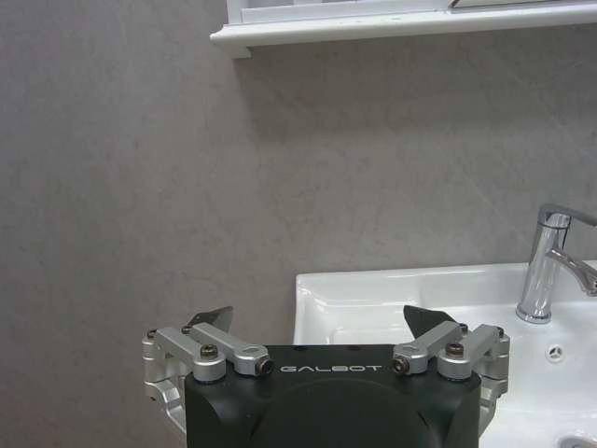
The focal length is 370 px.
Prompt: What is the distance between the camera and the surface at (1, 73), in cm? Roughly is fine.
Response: That's 58 cm.

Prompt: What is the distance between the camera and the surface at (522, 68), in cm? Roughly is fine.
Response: That's 55 cm.

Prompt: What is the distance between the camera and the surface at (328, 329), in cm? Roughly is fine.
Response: That's 60 cm.

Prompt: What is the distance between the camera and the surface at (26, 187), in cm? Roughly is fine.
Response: That's 63 cm.

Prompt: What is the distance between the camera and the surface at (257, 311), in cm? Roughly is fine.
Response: That's 69 cm.

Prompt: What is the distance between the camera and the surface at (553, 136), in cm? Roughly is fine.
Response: That's 58 cm.

